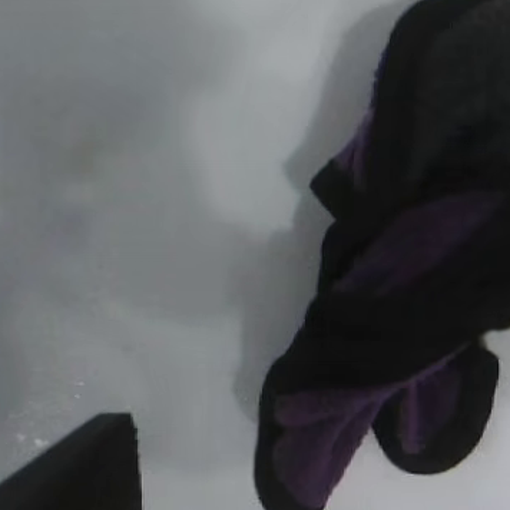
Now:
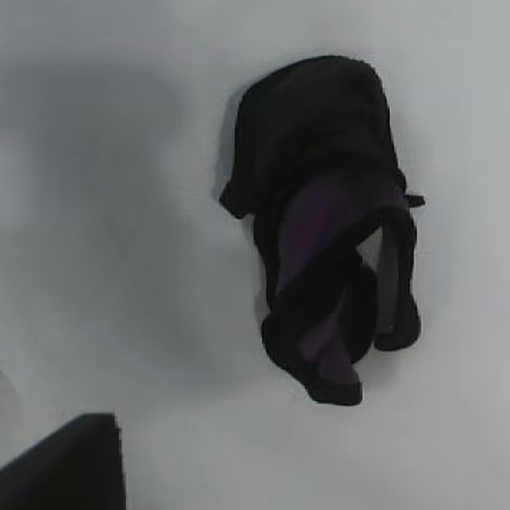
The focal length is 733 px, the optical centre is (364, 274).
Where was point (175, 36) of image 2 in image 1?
out of view
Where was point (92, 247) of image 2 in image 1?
out of view
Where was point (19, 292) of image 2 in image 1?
out of view
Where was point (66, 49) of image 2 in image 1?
out of view
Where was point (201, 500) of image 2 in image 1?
out of view
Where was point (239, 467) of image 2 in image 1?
out of view
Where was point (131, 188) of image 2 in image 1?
out of view
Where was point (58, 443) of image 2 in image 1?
on the gripper
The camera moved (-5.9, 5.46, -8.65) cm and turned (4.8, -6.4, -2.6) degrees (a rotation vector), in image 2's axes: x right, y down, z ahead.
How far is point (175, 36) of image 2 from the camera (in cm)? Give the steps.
In image 1: out of view, so can't triangulate
Estimated depth ≈ 33.8 cm
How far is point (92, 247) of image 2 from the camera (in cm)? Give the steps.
In image 1: out of view, so can't triangulate
Estimated depth ≈ 34.8 cm
